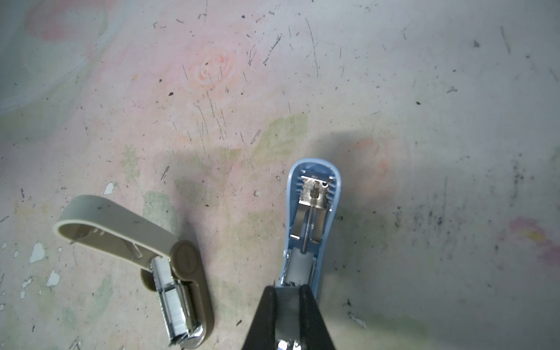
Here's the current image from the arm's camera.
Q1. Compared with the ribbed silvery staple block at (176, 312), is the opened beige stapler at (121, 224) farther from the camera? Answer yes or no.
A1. No

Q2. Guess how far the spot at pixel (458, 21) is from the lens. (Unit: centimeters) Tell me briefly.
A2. From the lens, the spot at pixel (458, 21) is about 13.1 cm away.

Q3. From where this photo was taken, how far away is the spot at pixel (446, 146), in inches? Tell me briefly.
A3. The distance from the camera to the spot at pixel (446, 146) is 4.8 in.

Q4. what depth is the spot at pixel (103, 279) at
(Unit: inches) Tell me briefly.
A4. Seen from the camera, the spot at pixel (103, 279) lies at a depth of 6.7 in.

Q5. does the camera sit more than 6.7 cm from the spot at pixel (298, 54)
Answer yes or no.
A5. Yes

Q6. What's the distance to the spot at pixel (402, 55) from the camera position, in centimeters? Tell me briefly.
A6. The spot at pixel (402, 55) sits 13.6 cm from the camera.

